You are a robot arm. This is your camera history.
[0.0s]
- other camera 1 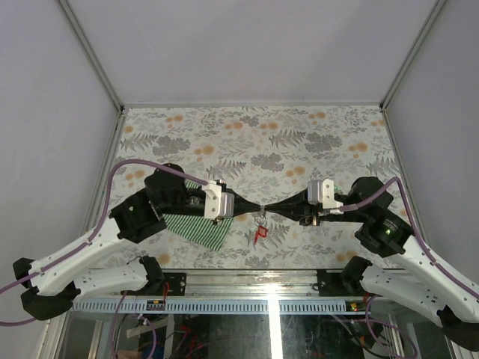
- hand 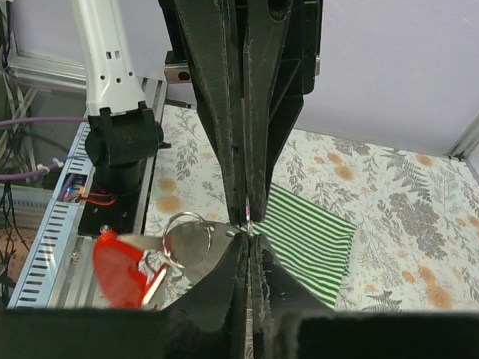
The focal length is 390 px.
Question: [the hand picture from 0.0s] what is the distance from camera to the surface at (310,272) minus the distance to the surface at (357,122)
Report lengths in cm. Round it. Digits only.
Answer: -34

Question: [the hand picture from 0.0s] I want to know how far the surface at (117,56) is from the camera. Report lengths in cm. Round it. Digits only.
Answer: 47

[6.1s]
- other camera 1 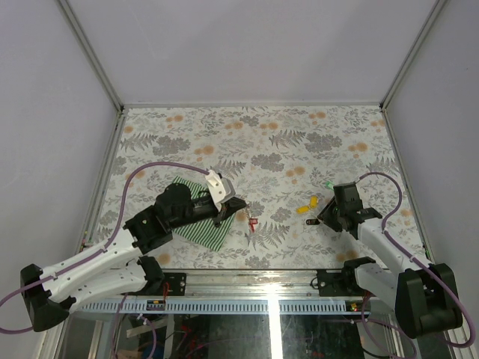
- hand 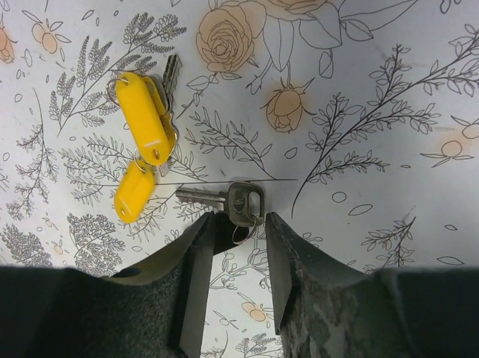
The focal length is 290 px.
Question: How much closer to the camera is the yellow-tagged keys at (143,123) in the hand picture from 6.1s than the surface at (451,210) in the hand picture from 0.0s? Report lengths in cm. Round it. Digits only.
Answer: 62

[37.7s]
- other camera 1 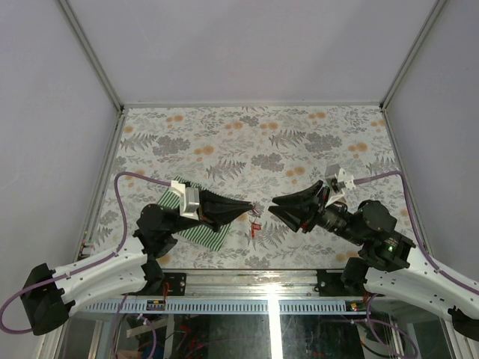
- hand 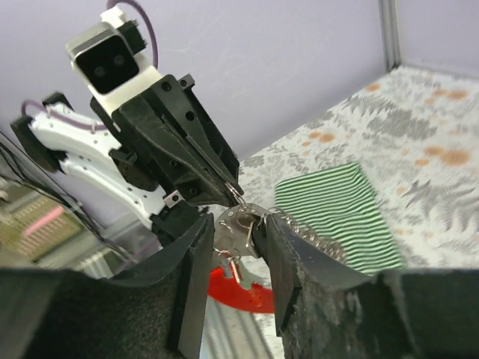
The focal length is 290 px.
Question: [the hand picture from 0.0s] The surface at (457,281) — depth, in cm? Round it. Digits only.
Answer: 64

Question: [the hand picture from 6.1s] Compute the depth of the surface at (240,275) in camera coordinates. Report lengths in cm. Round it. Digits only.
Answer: 18

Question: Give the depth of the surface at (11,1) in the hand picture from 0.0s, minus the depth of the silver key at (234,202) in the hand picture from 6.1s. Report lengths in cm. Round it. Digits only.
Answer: 54

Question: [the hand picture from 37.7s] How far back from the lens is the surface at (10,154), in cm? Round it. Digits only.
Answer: 66

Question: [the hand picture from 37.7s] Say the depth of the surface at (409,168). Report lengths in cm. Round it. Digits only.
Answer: 57

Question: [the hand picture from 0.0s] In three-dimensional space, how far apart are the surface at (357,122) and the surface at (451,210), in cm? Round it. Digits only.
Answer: 28

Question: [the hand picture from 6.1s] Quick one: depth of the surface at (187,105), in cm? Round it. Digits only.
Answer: 14

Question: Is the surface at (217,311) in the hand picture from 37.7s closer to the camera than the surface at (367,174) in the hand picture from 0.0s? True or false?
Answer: True.

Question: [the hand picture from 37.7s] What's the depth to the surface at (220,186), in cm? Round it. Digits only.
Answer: 20

